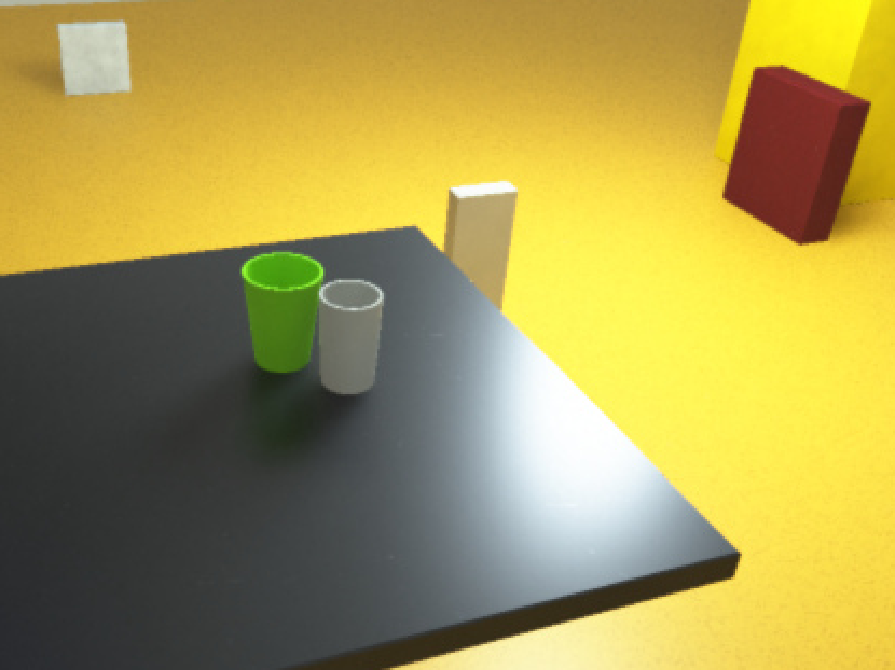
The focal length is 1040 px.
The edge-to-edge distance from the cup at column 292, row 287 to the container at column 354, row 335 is 7 millimeters.
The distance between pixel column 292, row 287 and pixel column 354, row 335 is 115 millimeters.
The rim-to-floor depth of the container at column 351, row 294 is 93 millimeters.
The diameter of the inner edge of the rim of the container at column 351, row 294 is 54 millimeters.
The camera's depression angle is 30°.
